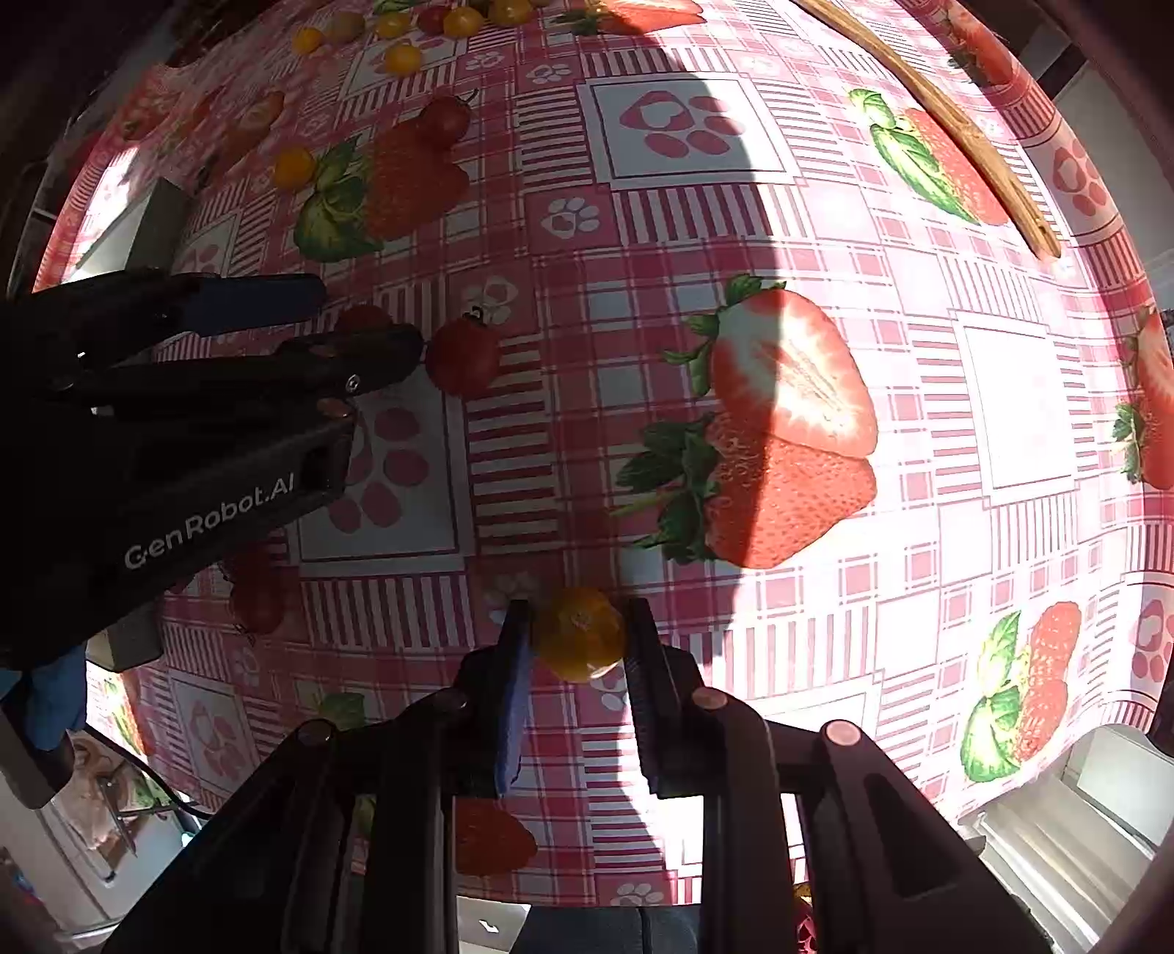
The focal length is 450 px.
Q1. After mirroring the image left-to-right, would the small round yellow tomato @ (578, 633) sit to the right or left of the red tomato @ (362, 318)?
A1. left

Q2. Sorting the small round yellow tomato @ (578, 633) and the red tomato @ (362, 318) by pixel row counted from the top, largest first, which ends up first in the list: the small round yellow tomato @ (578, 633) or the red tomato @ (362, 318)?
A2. the small round yellow tomato

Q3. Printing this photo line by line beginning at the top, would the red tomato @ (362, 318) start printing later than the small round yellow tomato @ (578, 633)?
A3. no

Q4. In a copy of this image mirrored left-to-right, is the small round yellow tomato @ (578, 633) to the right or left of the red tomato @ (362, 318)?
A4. left

